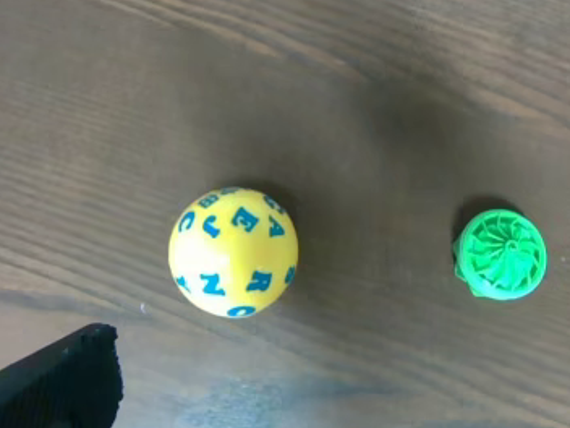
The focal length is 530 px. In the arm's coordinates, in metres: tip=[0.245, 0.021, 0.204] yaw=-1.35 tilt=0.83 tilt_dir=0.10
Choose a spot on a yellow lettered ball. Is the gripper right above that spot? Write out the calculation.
Yellow lettered ball: at (235, 240)
Where the gripper would land: (311, 362)
Gap right in the picture ≈ -0.040 m
Gap up in the picture ≈ 0.053 m
Picture right, in the arm's axes = (cos(yaw), sin(yaw)) = (cos(-1.35), sin(-1.35)) = (0.219, -0.976)
Picture up, in the arm's axes = (-sin(yaw), cos(yaw)) = (0.976, 0.219)
Move = gap right × picture right + gap up × picture up = -0.040 × (0.219, -0.976) + 0.053 × (0.976, 0.219) = (0.043, 0.051) m
New position = tip + move = (0.245, 0.021) + (0.043, 0.051) = (0.288, 0.072) m
Length of the move = √(0.043² + 0.051²) = 0.067 m
Lined up (within 0.02 m)? 0.067 ≥ 0.02, so no
